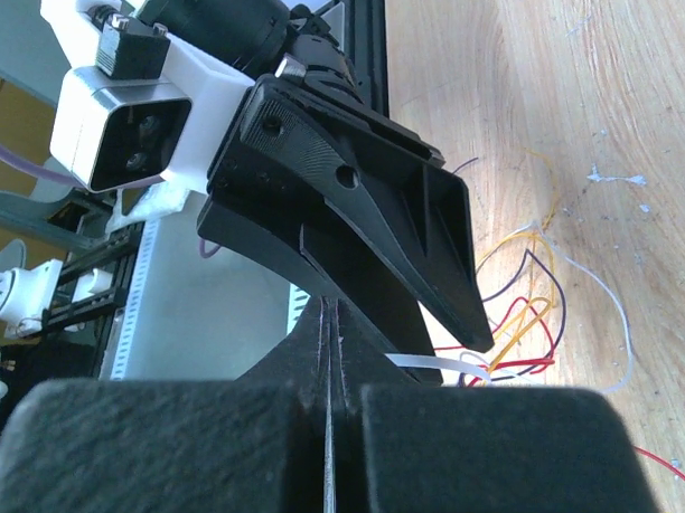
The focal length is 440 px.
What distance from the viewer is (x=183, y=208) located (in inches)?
29.96

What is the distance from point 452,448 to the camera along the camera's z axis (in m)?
0.03

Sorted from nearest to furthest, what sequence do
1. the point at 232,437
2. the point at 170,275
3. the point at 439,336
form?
the point at 232,437, the point at 439,336, the point at 170,275

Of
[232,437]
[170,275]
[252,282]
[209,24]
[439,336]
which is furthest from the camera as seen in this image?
[170,275]

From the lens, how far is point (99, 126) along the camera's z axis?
14.6 cm

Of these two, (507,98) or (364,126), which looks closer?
(364,126)

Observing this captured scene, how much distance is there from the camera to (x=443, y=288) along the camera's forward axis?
0.16 m

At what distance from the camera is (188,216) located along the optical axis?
742 mm

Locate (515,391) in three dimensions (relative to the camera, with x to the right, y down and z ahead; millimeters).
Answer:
(13, 10, 33)

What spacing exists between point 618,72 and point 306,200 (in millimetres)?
324

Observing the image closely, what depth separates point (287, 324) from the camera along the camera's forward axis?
0.49 m

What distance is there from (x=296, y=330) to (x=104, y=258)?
867 millimetres

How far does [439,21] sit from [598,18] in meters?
0.19

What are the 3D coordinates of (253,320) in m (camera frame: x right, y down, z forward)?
(-0.108, 0.078, 0.536)

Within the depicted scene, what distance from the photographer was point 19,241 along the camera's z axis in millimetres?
2518

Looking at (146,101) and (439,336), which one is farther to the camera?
(439,336)

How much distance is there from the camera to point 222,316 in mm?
579

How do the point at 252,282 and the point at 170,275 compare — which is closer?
the point at 252,282

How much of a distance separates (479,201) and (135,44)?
0.32m

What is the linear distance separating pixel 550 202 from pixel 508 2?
25.3cm

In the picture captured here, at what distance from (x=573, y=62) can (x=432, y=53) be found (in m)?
0.17

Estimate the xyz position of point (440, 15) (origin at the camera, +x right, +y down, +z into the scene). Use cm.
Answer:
(11.9, -29.4, 52.9)

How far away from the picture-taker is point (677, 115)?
323mm
